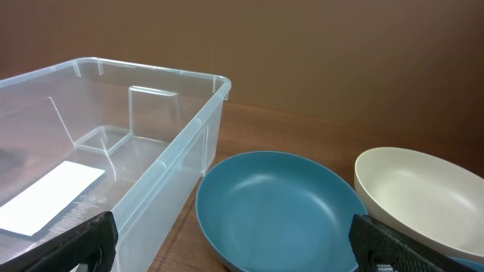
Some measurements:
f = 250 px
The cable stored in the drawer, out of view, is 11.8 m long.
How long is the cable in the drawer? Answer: The cable in the drawer is 11.8 m long.
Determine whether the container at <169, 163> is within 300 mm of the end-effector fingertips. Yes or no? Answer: yes
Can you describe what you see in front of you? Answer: I see a clear plastic bin on the left with a flat white piece inside it, a teal bowl in the middle and a cream-coloured bowl on the right. They are on a brown surface, with a plain brown panel behind them. The dark tips of my gripper show at the lower edges of the view.
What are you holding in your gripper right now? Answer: Nothing, it looks empty.
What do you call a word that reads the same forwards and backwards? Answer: A palindrome.
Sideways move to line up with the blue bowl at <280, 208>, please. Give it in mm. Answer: 55 mm to the right
